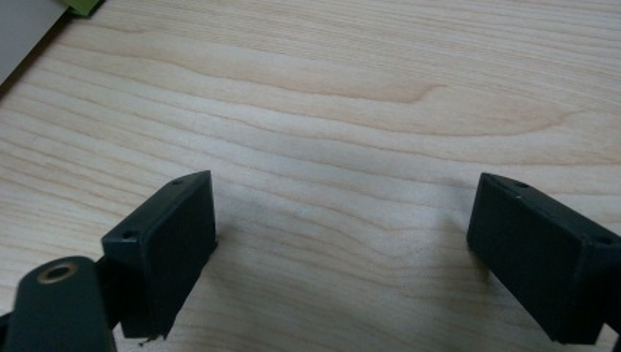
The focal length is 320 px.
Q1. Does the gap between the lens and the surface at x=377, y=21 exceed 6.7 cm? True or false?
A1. True

